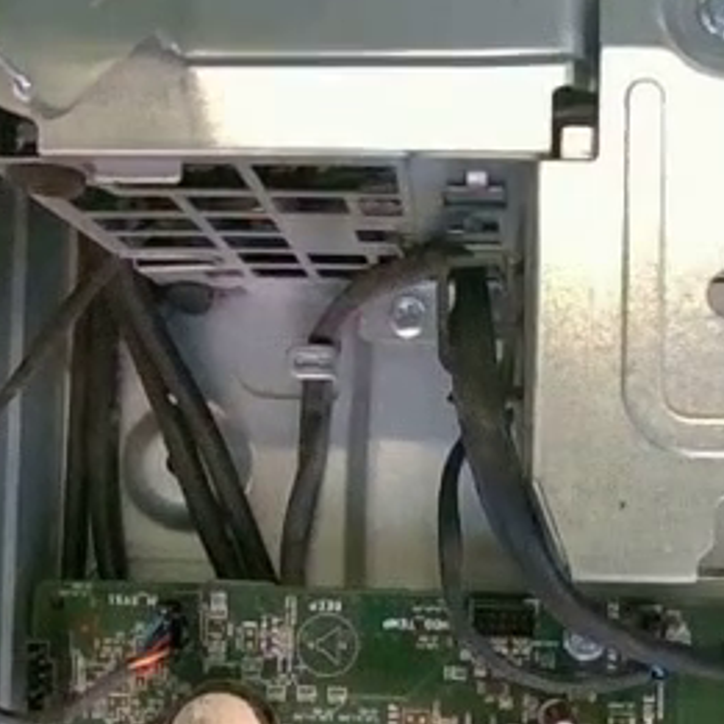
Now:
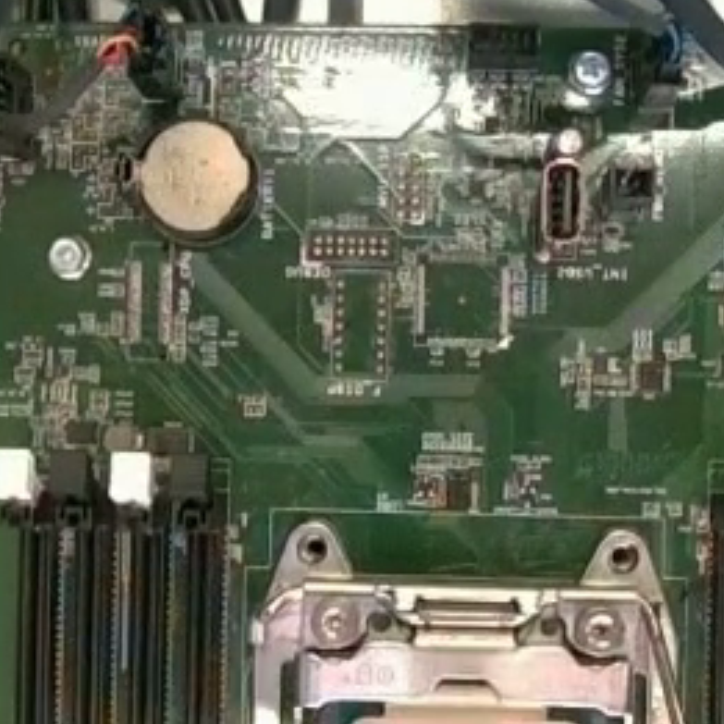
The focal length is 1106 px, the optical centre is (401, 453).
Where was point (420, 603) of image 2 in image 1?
out of view
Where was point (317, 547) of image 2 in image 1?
out of view
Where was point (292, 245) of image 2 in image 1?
out of view
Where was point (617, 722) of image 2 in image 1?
out of view
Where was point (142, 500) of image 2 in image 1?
out of view
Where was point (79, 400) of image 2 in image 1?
out of view
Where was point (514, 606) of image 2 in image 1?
out of view
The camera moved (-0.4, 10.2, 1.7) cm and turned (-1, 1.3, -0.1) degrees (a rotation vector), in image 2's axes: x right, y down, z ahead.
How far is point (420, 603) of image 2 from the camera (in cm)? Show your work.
Match in image 1: out of view, so can't triangulate
Estimated depth ≈ 19.4 cm
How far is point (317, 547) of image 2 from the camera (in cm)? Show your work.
Match in image 1: out of view, so can't triangulate
Estimated depth ≈ 20.1 cm
